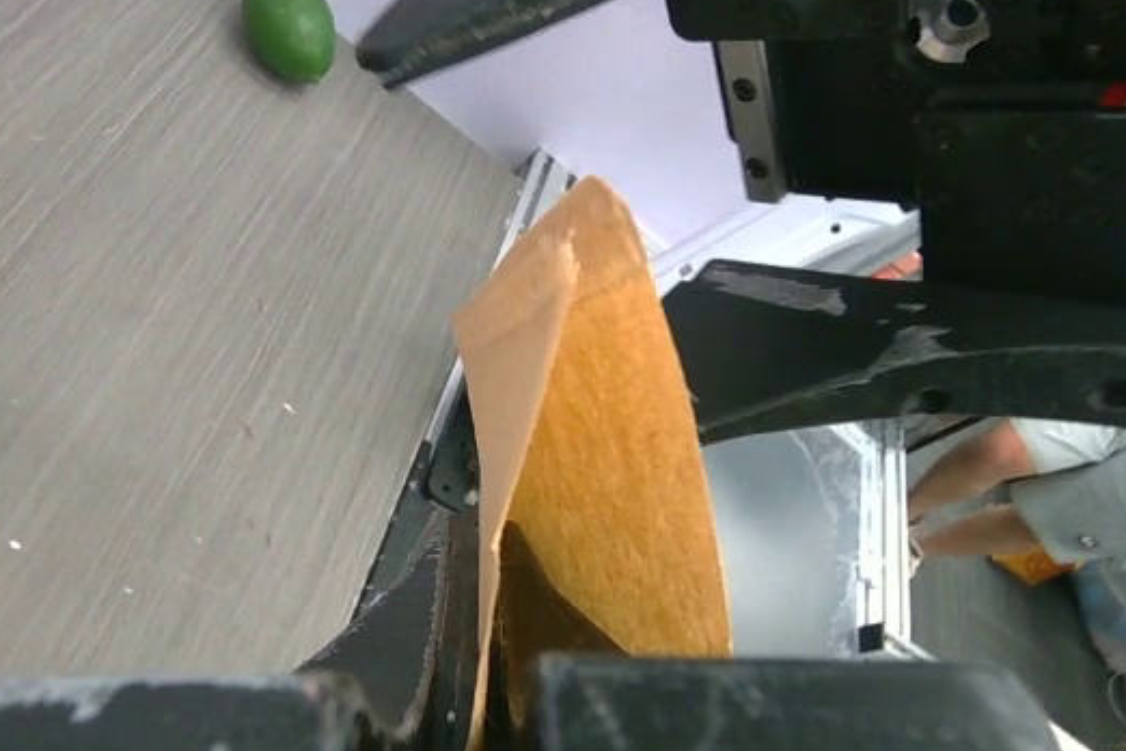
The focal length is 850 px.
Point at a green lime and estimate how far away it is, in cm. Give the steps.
Pixel: (287, 18)
Endpoints: (244, 28), (335, 28)
Size in the image = 335 - 244 = 91 px
Physical size ≈ 6.9 cm
Depth = focal length × physical size / size in the image = 850 × 6.9 / 91 = 64.5 cm
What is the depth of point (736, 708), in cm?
3.3
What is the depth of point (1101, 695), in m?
2.70
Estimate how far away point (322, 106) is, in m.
0.70
